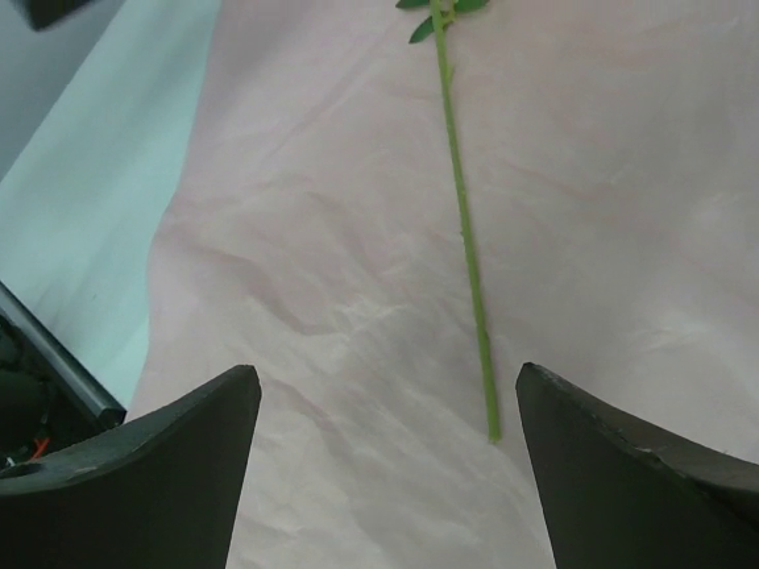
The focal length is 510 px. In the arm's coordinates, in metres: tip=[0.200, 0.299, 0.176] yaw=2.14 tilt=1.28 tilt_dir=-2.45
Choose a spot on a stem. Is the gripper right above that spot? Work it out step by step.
Stem: pixel (492, 401)
Going straight down, the gripper lands at: (495, 433)
Offset right in the picture ~ 0.000 m
Offset up in the picture ~ 0.018 m
Picture right, in the arm's axes = (cos(yaw), sin(yaw)) = (cos(2.14), sin(2.14)) = (-0.539, 0.842)
Picture up, in the arm's axes = (-sin(yaw), cos(yaw)) = (-0.842, -0.539)
Move = offset right * picture right + offset up * picture up = 0.000 * (-0.539, 0.842) + 0.018 * (-0.842, -0.539) = (-0.015, -0.010) m
Goal = tip + move = (0.200, 0.299) + (-0.015, -0.010) = (0.185, 0.289) m
Length of the move = sqrt((-0.015)**2 + (-0.010)**2) = 0.018 m
Lined up (within 0.02 m)? 0.018 < 0.02, so yes
